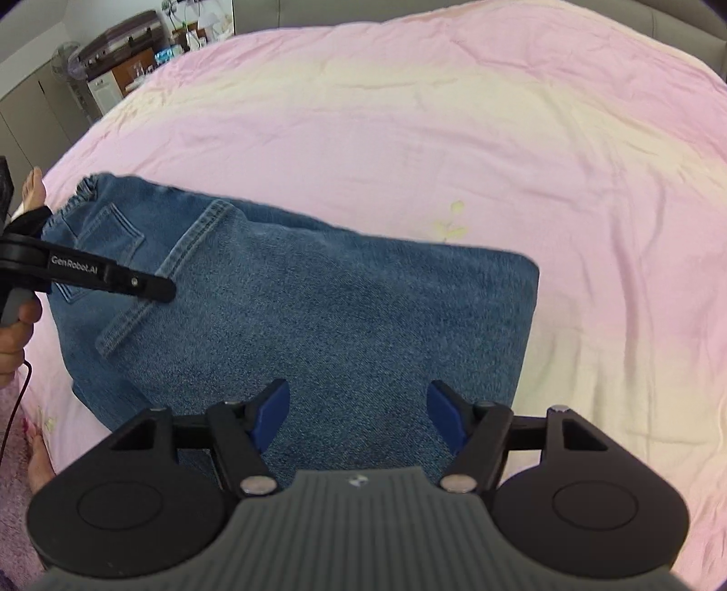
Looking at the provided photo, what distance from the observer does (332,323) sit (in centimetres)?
18.7

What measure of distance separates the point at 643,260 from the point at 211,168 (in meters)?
0.509

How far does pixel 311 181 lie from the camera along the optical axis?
33.6 cm

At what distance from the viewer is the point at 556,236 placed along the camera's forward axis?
0.855ft

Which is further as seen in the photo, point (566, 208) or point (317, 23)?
point (317, 23)

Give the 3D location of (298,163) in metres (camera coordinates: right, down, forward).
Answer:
(-0.077, -0.162, 0.360)

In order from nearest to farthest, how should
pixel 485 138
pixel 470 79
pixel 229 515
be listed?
pixel 229 515, pixel 485 138, pixel 470 79

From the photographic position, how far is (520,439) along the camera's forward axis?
80mm

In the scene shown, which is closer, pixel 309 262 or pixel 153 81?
pixel 309 262

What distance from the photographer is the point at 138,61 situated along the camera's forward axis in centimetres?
114.2

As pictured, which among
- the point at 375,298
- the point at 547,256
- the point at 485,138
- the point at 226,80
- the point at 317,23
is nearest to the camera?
the point at 375,298

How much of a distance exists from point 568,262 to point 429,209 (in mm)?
132

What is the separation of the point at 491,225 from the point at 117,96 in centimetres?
202.3

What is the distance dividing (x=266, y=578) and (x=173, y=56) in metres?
2.035

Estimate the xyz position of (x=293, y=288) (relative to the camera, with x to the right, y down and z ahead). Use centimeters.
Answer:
(-4.3, -1.0, 20.0)

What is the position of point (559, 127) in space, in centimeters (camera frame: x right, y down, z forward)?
(25.2, -23.0, 34.4)

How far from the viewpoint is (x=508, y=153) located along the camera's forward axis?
0.326 metres

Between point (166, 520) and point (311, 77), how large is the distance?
2.169 ft

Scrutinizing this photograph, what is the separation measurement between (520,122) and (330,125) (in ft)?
0.823

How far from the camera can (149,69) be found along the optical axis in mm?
1200

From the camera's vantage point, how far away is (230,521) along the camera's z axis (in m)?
0.048

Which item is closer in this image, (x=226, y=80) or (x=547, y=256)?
(x=547, y=256)

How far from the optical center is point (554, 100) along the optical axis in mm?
378
